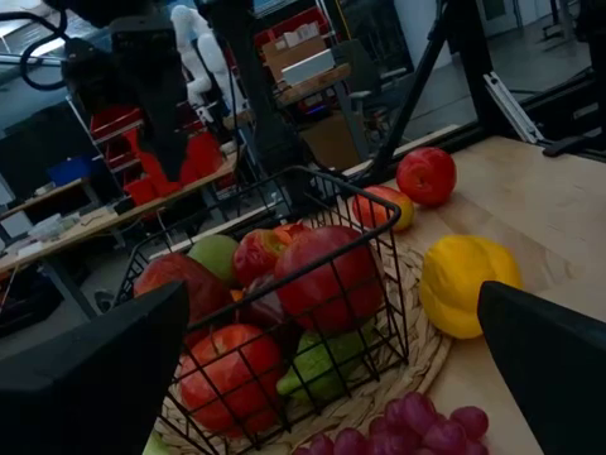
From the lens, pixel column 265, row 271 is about 403mm away.
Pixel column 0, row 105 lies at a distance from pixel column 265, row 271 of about 5518mm.
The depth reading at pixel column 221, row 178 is 2225mm.
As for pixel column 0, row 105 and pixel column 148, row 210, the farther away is pixel column 0, row 105.
